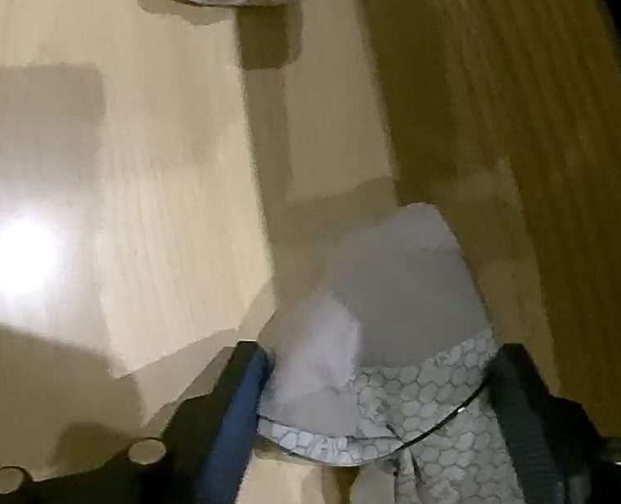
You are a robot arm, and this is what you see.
Q: Who is nearer to the camera, the surface at 132,240 or the surface at 288,188?
[A] the surface at 288,188
[B] the surface at 132,240
A: [B] the surface at 132,240
Q: 1 inch — is the surface at 191,471 closer than that to the camera?
[A] No
[B] Yes
A: [A] No
Q: Which has the larger distance to the camera, the surface at 281,283 or the surface at 351,170?
[A] the surface at 351,170
[B] the surface at 281,283
A: [A] the surface at 351,170
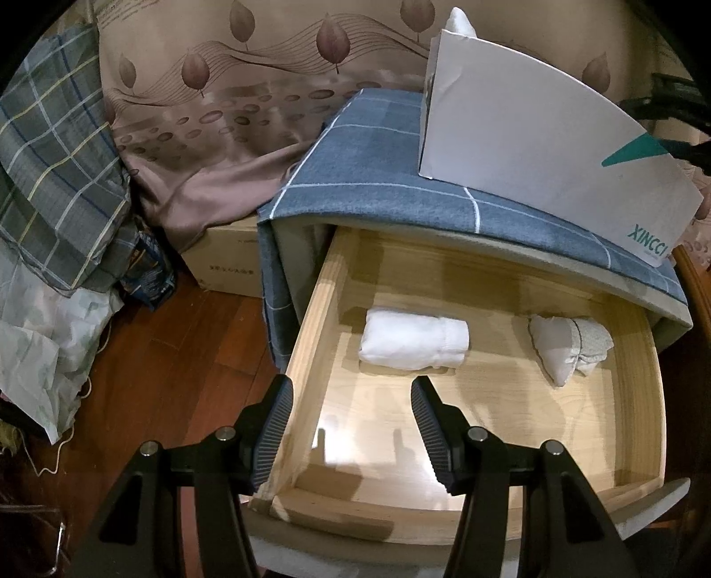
Q: Who is nearer to the camera, the surface at 197,237 or the surface at 578,243?
[A] the surface at 197,237
[B] the surface at 578,243
A: [B] the surface at 578,243
Q: 20 inches — is the surface at 385,247 closer than that to the camera?
[A] Yes
[B] No
A: [A] Yes
Q: Which has the larger distance to the camera, the surface at 281,234 or the surface at 538,378?
[A] the surface at 281,234
[B] the surface at 538,378
A: [B] the surface at 538,378
